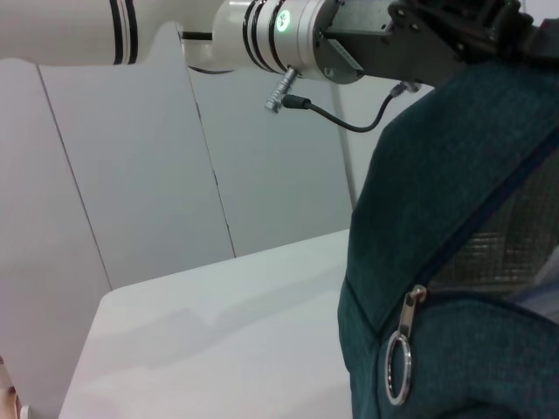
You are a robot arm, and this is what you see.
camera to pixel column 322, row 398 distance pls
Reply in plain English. In this image, the depth of pixel column 322, row 398 is roughly 0.44 meters.
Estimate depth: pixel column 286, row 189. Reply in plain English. Relative to the camera, pixel column 286, row 189 sits at a depth of 1.57 meters.
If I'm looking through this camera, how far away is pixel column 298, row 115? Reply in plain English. From the lens, pixel column 298, row 115 is about 1.50 meters away.
